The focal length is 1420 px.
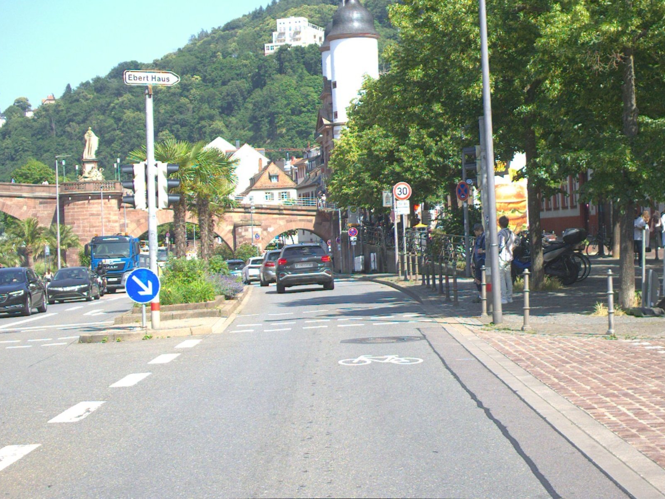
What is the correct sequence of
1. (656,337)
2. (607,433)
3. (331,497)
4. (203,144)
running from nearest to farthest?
1. (331,497)
2. (607,433)
3. (656,337)
4. (203,144)

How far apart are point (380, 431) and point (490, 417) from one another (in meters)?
1.08

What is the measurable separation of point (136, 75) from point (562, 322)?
352 inches

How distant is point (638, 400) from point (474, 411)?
1.45 metres

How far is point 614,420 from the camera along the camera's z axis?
35.8ft

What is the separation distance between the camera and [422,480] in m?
8.76

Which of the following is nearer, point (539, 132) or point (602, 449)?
point (602, 449)

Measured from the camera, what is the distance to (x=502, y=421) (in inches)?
443

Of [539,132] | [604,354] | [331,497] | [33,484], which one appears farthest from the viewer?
[539,132]

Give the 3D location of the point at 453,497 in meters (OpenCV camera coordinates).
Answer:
(0.69, 1.40, 8.10)

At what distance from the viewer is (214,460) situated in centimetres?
972

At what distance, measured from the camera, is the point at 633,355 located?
16.6m

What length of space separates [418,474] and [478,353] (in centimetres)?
907

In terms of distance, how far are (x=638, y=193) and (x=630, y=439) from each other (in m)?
14.1

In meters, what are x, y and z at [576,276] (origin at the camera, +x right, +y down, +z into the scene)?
(5.53, 0.60, 32.30)

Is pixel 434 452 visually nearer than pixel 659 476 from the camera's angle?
No

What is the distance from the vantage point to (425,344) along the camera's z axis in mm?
19573

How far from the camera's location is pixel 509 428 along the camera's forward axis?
10.8m

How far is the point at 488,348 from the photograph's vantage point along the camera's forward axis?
18372 mm

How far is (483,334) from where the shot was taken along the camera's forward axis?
68.6 feet

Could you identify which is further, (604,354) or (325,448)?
(604,354)

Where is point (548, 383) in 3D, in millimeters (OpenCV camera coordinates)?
(2130, 1309, 14034)

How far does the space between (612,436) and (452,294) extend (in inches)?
877
